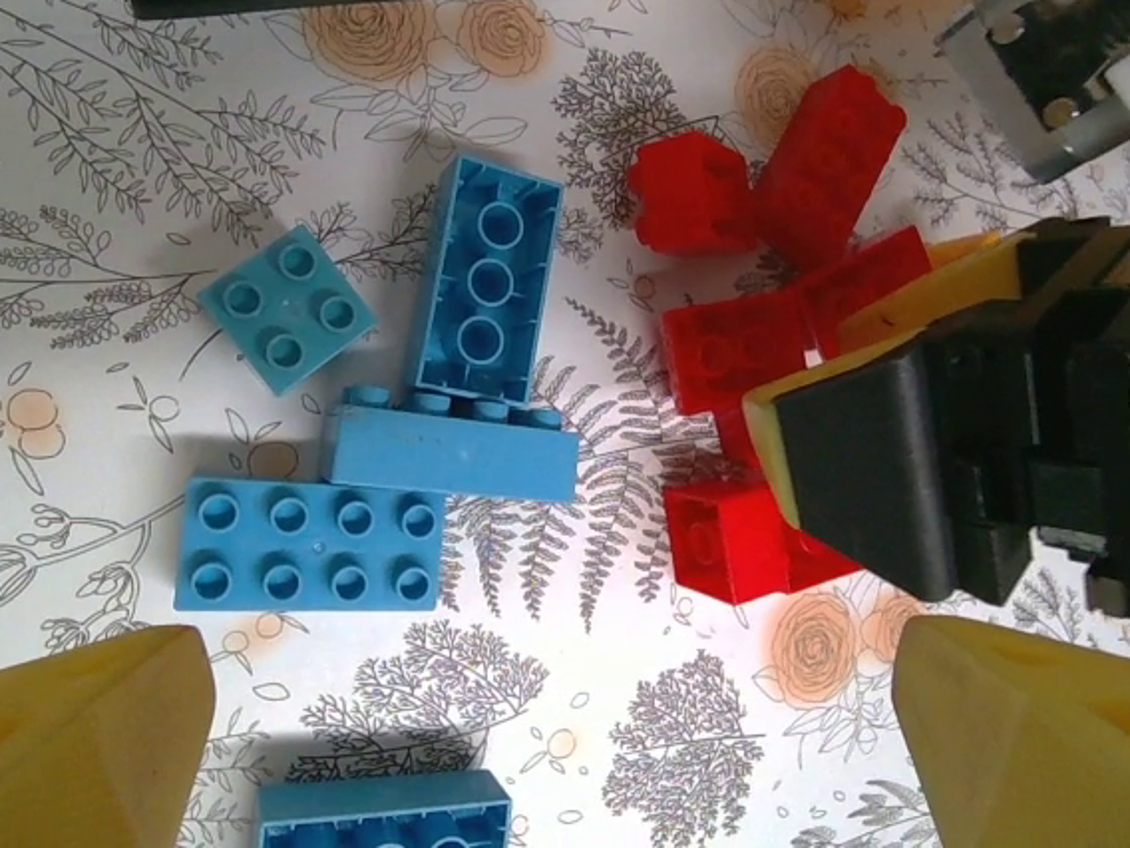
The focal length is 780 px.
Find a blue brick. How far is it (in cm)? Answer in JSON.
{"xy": [285, 305], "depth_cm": 19.2}
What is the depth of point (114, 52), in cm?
19.8
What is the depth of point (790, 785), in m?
0.266
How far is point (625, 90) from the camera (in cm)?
25.4
